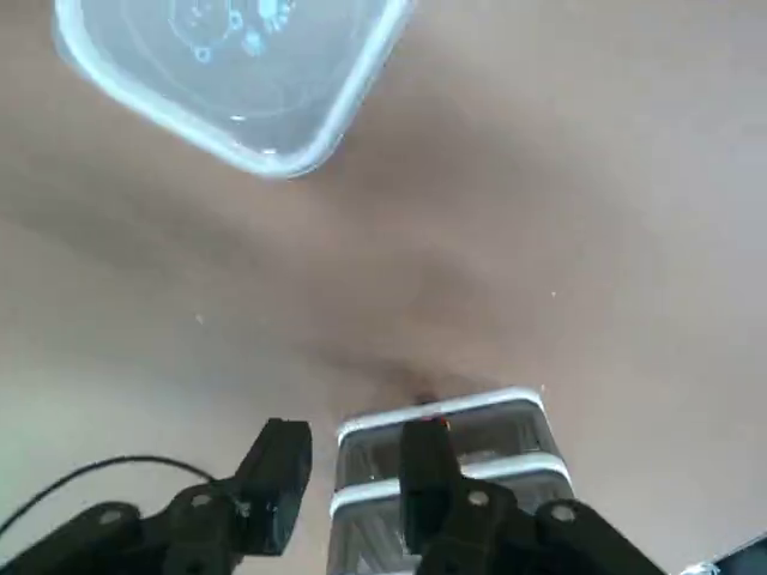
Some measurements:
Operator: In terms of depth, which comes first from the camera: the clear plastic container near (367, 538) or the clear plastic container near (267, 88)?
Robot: clear plastic container near (267, 88)
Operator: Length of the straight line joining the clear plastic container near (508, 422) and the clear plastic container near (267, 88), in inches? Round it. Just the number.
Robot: 8
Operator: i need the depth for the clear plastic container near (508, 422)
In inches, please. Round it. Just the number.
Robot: 10
